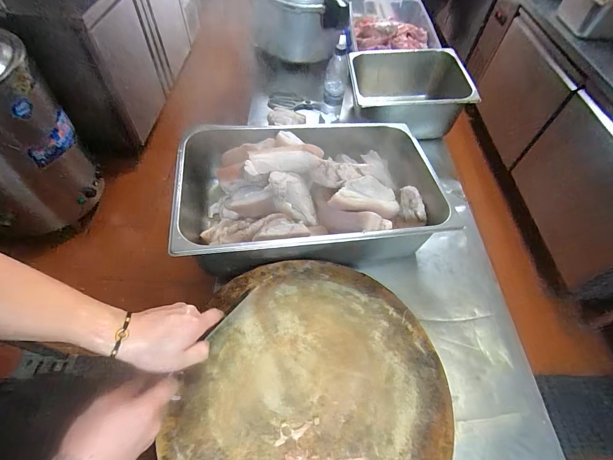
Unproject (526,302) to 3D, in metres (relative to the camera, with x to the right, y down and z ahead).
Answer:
(1.134, 0.373, 1.594)

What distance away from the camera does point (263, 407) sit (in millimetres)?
436

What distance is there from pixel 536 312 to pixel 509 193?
632 mm

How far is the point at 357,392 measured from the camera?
1.510 ft

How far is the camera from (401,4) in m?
1.257

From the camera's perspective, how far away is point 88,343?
13.44 inches

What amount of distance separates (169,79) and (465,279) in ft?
7.158

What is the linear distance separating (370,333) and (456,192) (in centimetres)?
50.9

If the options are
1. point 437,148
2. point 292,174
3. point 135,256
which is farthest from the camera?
point 135,256

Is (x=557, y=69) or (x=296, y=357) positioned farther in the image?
(x=557, y=69)

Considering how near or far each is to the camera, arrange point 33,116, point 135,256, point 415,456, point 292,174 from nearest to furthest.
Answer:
point 415,456 → point 292,174 → point 33,116 → point 135,256

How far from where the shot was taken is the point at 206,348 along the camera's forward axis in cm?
39.8

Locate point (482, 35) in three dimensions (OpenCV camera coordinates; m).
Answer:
(1.305, -1.436, 2.287)

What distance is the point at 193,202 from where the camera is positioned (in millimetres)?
691

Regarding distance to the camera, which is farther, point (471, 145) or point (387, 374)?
point (471, 145)

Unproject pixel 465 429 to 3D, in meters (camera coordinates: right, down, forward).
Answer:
(0.262, 0.329, 0.511)

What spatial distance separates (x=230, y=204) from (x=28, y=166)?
1.226m

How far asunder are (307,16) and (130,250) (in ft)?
4.583

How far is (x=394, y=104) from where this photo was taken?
817 mm

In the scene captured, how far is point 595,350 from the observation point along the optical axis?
4.725 ft

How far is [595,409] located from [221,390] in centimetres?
177.4

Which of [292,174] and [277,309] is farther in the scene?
[292,174]

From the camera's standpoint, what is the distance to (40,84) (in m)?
1.277
